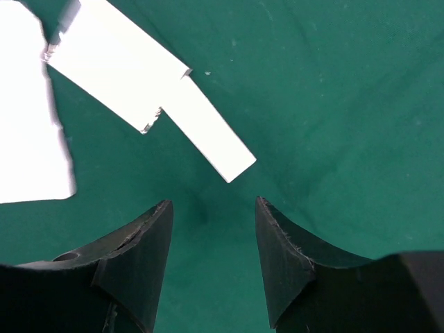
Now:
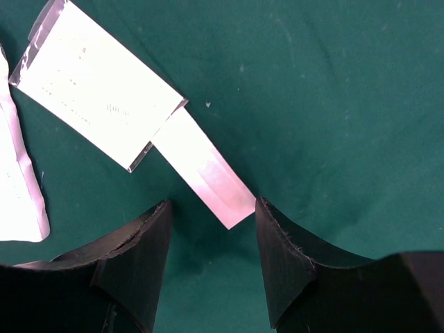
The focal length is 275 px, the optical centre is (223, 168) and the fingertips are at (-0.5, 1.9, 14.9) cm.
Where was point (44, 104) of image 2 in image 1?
[71, 78]
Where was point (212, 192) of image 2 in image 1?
[213, 149]
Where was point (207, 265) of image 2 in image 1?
[212, 214]
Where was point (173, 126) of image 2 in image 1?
[180, 91]
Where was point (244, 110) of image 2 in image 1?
[237, 77]
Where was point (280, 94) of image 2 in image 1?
[266, 63]
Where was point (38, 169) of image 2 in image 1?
[67, 134]
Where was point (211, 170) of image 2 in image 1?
[212, 129]
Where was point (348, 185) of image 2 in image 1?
[327, 138]
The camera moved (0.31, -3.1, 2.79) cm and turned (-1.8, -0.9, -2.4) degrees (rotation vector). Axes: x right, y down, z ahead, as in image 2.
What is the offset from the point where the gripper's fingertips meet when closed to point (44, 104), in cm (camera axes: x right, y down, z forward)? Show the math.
Same point in image 1: (71, 78)
Lens distortion: small
With the camera's turn undone = (71, 78) rotated by (1.8, 0.9, 2.4) degrees = (79, 63)
Parallax in y = 63 - 104 = -41 px
Pixels from centre = 63 - 168 = -105 px
Depth = (focal length × move down - pixels from centre × move ahead) / parallax = (275 × (-3.1) - (-105) × 2.79) / (-41) = (-852.5 - (-292.95)) / (-41) = -559.55 / (-41) = 13.6 cm
Right of the camera ≈ -9.0 cm
Down from the camera ≈ -3.2 cm
Offset = (right, down, depth) - fingertips = (-9.0, -3.2, 13.6) - (-0.5, 1.9, 14.9) = (-8.5, -5.1, -1.3) cm
Between the fingers? no
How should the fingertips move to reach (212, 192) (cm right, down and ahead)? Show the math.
Same point in image 1: (213, 149)
Lens distortion: small
With the camera's turn undone = (213, 149) rotated by (1.8, 0.9, 2.4) degrees = (218, 140)
Parallax in y = 140 - 192 = -52 px
Pixels from centre = 140 - 168 = -28 px
Depth = (focal length × move down - pixels from centre × move ahead) / parallax = (275 × (-3.1) - (-28) × 2.79) / (-52) = (-852.5 - (-78.12)) / (-52) = -774.38 / (-52) = 14.9 cm
Right of the camera = (x - centre x) × depth / focal length = (212 - 223) × 14.9 / 275 = -0.6 cm
Down from the camera = (y - centre y) × depth / focal length = (192 - 168) × 14.9 / 275 = 1.3 cm
Offset = (right, down, depth) - fingertips = (-0.6, 1.3, 14.9) - (-0.5, 1.9, 14.9) = (-0.1, -0.6, 0.0) cm
Between the fingers? yes
